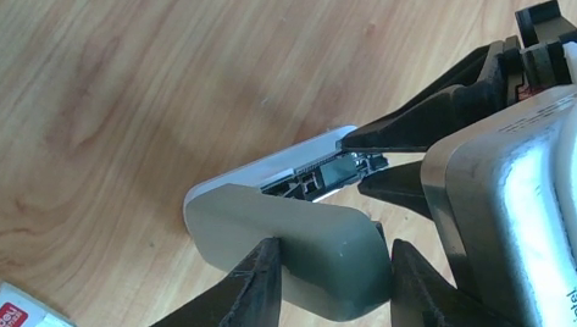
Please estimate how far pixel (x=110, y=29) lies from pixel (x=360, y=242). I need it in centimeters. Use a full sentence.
A straight line from pixel (x=110, y=29) to pixel (x=360, y=242) would be 14.4cm long.
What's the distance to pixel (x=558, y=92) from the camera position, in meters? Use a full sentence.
In this image, the depth of pixel (x=558, y=92) is roughly 0.102m.
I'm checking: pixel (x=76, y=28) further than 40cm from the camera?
No.
